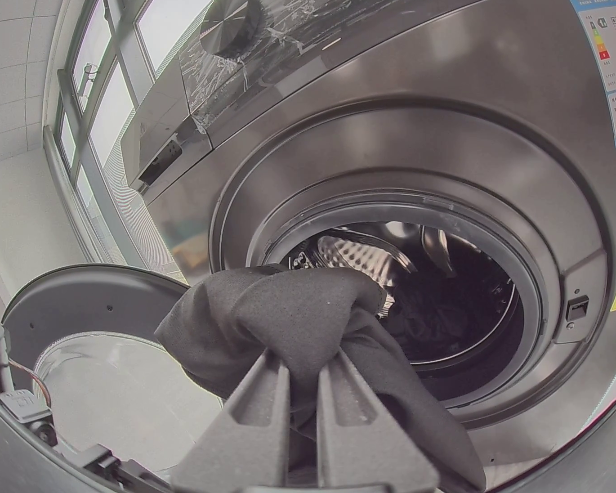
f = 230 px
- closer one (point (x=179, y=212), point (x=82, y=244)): point (x=179, y=212)
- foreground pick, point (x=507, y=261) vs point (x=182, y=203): point (x=507, y=261)
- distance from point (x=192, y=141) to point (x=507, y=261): 31.0 centimetres
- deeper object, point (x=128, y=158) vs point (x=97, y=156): point (x=97, y=156)
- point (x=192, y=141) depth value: 21.1 centimetres
